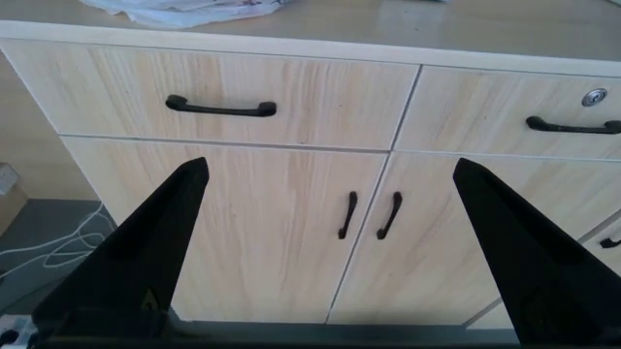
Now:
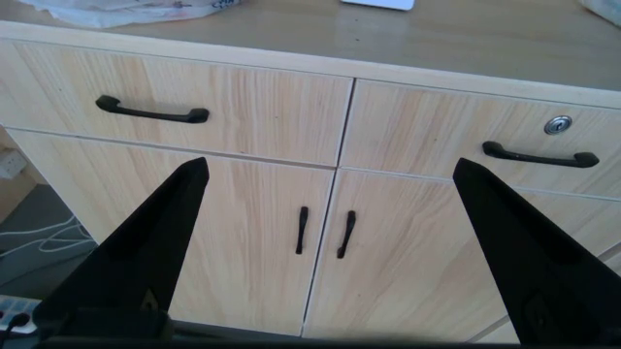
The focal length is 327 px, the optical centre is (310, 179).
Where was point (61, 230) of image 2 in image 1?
[65, 243]
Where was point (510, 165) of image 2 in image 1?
[547, 137]
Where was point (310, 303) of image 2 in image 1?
[341, 288]
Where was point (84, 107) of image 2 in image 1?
[149, 108]
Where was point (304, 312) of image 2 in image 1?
[333, 297]
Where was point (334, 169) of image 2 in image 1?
[387, 152]
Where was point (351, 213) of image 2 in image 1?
[397, 195]
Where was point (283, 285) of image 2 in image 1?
[317, 272]
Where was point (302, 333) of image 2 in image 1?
[327, 320]
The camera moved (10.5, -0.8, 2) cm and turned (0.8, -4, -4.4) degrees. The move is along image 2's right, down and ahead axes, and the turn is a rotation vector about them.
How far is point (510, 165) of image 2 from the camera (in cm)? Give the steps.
Match in image 1: (547, 137)
Lens distortion: small
Corrected for the turn = (547, 137) rotated by (-0.8, 4, 4.4) degrees = (586, 160)
Parallax in x = 586 - 510 = 76 px
Pixels from centre = 586 - 310 = 276 px
Depth = (focal length × move right - pixels from centre × move ahead) / parallax = (327 × 10.5 - 276 × 2) / 76 = (3433.5 - 552) / 76 = 2881.5 / 76 = 37.9 cm
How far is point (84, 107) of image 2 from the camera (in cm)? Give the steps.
Match in image 1: (149, 108)
Lens distortion: small
Corrected for the turn = (149, 108) rotated by (-0.8, 4, 4.4) degrees = (182, 104)
Parallax in x = 182 - 84 = 98 px
Pixels from centre = 182 - 310 = -128 px
Depth = (focal length × move right - pixels from centre × move ahead) / parallax = (327 × 10.5 - (-128) × 2) / 98 = (3433.5 - (-256)) / 98 = 3689.5 / 98 = 37.6 cm
